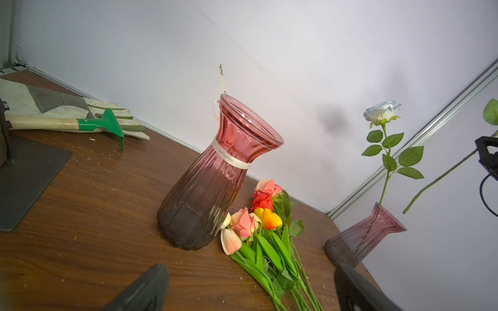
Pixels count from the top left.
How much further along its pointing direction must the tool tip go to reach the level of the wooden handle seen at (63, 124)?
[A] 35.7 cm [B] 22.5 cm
B
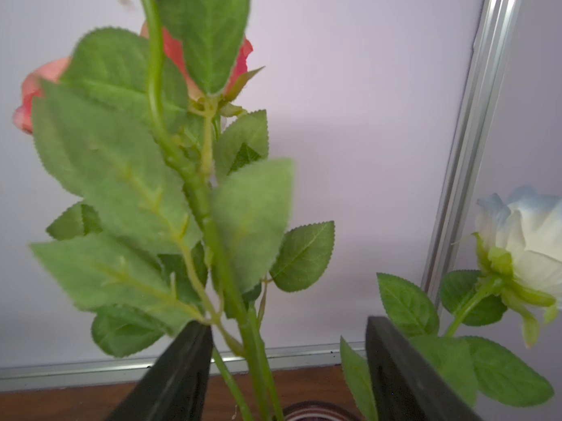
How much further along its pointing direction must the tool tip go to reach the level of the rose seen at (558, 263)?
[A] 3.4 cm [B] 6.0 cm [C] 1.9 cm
B
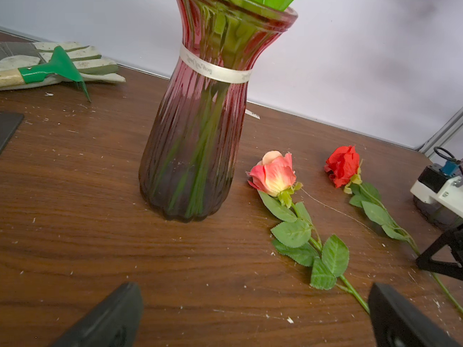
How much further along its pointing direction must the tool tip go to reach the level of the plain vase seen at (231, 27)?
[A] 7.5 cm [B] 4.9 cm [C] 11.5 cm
C
